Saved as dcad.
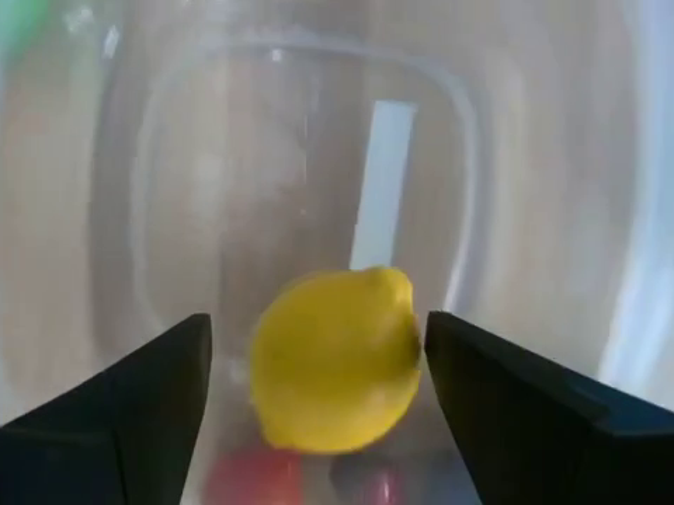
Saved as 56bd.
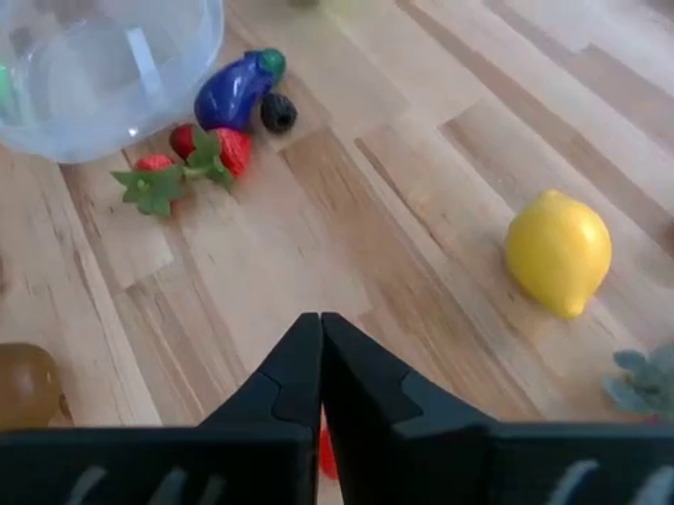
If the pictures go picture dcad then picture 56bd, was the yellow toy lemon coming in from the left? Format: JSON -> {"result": "yes"}
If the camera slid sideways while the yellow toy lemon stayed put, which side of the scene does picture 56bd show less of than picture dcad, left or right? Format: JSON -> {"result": "right"}
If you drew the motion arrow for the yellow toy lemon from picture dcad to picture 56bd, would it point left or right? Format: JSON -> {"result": "right"}
